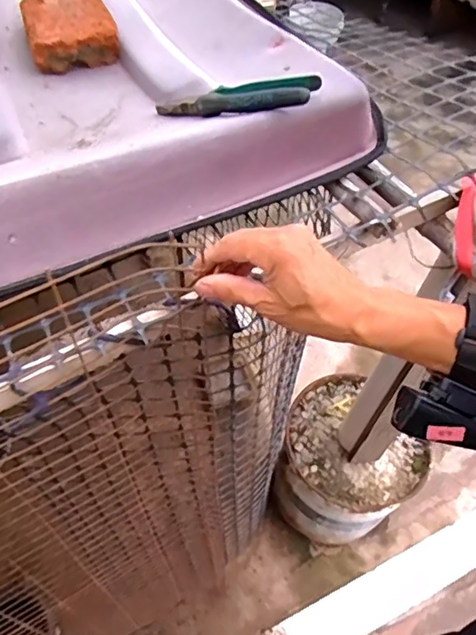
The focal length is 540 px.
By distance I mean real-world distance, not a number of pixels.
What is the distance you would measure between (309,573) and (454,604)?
0.328m

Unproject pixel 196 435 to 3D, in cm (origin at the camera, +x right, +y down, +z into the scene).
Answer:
(-5.1, 14.3, 66.1)

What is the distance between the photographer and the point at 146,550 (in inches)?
37.86

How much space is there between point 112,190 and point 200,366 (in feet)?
0.640

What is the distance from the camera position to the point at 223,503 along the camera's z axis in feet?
2.932

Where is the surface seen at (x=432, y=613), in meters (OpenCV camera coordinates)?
(0.430, 0.656, 1.242)

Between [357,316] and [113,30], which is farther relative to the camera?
[113,30]

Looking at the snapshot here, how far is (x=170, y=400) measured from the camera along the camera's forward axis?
60.7 cm

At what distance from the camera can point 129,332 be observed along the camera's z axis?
0.474 m

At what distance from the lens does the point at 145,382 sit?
578mm

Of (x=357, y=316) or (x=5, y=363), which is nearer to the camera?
(x=357, y=316)

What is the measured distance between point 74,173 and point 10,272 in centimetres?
10.7

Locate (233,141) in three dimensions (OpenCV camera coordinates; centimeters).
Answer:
(-0.5, -17.1, 52.5)

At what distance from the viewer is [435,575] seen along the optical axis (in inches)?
52.42

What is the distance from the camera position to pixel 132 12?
2.656ft

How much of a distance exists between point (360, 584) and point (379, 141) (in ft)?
3.517

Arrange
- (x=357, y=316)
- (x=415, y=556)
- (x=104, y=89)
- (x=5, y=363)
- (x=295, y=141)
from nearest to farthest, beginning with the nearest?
(x=357, y=316) < (x=5, y=363) < (x=295, y=141) < (x=104, y=89) < (x=415, y=556)

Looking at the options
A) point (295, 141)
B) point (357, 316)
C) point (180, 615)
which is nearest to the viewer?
point (357, 316)

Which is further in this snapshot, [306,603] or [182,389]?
[306,603]

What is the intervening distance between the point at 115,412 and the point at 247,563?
82.4 centimetres

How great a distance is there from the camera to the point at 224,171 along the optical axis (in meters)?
0.531

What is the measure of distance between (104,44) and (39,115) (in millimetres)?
153

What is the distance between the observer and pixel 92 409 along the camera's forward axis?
0.612 m
